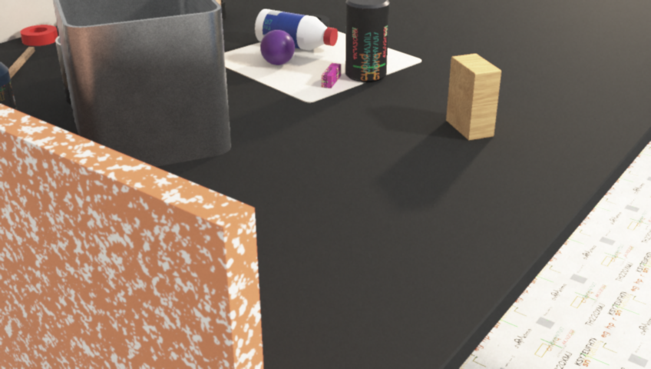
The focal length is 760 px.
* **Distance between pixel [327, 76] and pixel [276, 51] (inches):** 4.4
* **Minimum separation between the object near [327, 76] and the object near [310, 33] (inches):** 3.4
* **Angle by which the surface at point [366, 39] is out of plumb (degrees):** 0
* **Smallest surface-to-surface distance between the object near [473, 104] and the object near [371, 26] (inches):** 6.5
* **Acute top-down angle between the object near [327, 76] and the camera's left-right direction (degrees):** 74
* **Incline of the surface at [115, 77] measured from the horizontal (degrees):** 90
